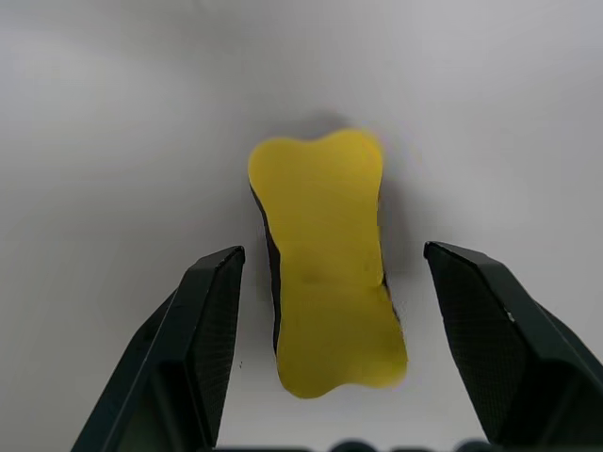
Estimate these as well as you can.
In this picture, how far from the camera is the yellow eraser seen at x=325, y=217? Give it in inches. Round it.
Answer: 4 in
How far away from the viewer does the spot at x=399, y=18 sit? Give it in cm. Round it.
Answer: 11 cm
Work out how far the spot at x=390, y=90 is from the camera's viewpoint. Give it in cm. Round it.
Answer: 11 cm
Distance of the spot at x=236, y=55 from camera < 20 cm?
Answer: yes
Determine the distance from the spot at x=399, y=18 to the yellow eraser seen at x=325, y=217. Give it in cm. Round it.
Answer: 7 cm
